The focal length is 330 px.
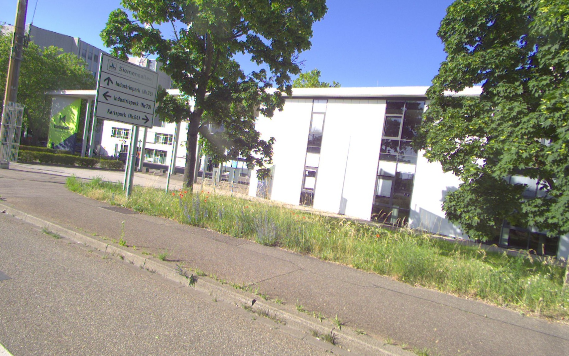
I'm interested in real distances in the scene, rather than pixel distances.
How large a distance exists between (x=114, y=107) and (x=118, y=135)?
253 ft

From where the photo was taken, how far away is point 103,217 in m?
7.86

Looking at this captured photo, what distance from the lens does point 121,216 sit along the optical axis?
8.34 meters

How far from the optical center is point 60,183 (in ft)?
48.5

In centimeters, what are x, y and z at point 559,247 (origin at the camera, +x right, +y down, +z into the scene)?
(1362, 328, 1596)

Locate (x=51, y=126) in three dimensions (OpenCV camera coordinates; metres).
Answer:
(-32.14, -6.76, 45.81)

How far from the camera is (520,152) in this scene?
7.12 metres

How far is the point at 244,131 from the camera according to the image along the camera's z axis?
1646cm

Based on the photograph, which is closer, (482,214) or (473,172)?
(473,172)

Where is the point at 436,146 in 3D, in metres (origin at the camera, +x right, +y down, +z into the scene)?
(4.03, -0.80, 8.61)

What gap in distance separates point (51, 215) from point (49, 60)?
5040 centimetres

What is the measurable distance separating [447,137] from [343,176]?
14.0m

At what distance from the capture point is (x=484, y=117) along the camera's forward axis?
345 inches

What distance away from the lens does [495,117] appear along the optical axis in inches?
333

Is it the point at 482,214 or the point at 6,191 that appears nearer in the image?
the point at 482,214

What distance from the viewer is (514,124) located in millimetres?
8154

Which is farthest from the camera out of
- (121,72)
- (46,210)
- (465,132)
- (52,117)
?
(52,117)

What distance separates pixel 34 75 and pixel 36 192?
45.8 m

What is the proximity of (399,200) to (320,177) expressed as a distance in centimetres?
816

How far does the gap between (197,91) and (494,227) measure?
1097 centimetres

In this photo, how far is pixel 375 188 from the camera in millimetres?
21081

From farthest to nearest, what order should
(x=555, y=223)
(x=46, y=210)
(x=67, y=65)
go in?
1. (x=67, y=65)
2. (x=46, y=210)
3. (x=555, y=223)

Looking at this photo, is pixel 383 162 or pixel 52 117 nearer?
pixel 383 162
